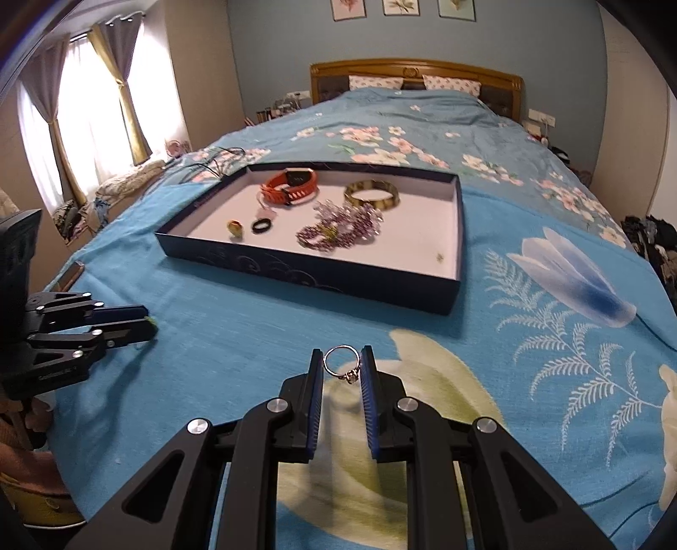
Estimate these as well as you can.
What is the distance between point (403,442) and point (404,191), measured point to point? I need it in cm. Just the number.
27.8
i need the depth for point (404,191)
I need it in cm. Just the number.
28.4
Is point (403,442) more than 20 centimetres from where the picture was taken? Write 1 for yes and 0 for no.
0
